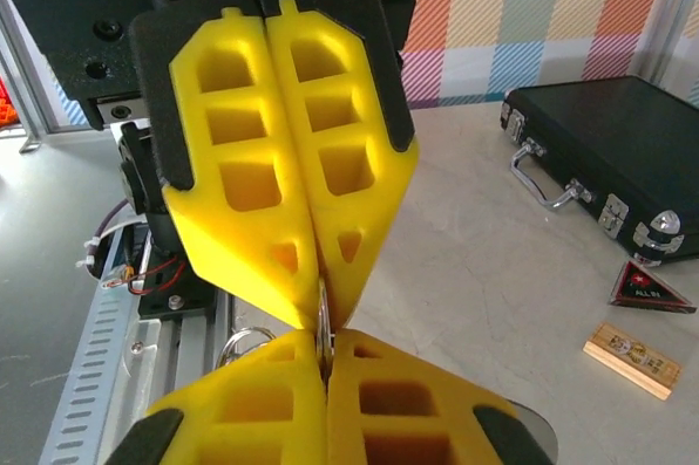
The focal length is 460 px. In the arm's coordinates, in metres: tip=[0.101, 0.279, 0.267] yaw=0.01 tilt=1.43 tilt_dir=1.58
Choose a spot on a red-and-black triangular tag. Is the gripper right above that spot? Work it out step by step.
Red-and-black triangular tag: at (640, 289)
Spot straight below the gripper: (325, 359)
Offset right in the image ≈ 0.288 m
Offset up in the image ≈ 0.234 m
Image right, in the arm's axes = (cos(yaw), sin(yaw)) = (cos(0.01), sin(0.01)) = (1.000, 0.010)
Image up, in the arm's axes = (-sin(yaw), cos(yaw)) = (-0.010, 1.000)
Move = offset right × image right + offset up × image up = 0.288 × (1.000, 0.010) + 0.234 × (-0.010, 1.000) = (0.286, 0.237) m
Goal = tip + move = (0.101, 0.279) + (0.286, 0.237) = (0.387, 0.516) m
Length of the move = √(0.286² + 0.237²) = 0.371 m
Lined up (within 0.02 m)? 0.371 ≥ 0.02, so no
